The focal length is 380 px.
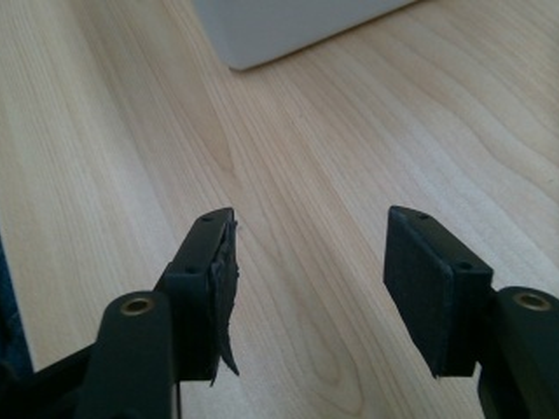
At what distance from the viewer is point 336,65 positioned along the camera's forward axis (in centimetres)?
19.8

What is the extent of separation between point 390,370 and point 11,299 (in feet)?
0.63

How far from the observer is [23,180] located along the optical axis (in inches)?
8.15

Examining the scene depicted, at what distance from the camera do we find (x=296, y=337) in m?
0.16

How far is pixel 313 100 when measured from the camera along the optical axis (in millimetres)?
193

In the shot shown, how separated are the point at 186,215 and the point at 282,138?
6.0 centimetres

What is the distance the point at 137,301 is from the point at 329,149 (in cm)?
13.2

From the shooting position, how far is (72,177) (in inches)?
7.96

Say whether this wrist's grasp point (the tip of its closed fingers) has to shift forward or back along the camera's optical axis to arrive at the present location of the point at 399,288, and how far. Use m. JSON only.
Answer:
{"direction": "back", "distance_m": 0.019}

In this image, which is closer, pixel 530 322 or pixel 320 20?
pixel 530 322

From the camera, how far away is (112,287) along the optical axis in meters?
0.18

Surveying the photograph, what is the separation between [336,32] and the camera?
0.20 metres

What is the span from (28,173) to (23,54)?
0.294 ft

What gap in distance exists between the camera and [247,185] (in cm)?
18.3

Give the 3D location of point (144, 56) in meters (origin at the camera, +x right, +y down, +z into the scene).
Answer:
(-0.080, -0.090, 0.223)

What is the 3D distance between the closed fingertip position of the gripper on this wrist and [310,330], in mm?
62

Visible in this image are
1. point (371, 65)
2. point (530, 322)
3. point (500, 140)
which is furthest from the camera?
point (371, 65)

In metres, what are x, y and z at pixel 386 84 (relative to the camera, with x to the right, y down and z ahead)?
(0.054, -0.063, 0.189)

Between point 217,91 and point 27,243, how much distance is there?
0.13 meters

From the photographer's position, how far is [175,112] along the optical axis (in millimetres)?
205

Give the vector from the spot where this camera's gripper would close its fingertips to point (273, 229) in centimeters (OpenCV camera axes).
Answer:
(-1.2, 0.3, 6.1)

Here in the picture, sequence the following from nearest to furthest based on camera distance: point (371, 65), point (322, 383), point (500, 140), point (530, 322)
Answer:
point (530, 322)
point (322, 383)
point (500, 140)
point (371, 65)

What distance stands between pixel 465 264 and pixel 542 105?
14.4 centimetres

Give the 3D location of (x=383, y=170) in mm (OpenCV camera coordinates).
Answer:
(48, -18, 175)

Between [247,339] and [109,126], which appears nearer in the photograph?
[247,339]

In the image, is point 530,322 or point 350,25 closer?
point 530,322

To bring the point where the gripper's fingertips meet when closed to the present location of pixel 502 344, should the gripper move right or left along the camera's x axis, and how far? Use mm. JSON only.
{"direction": "right", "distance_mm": 29}
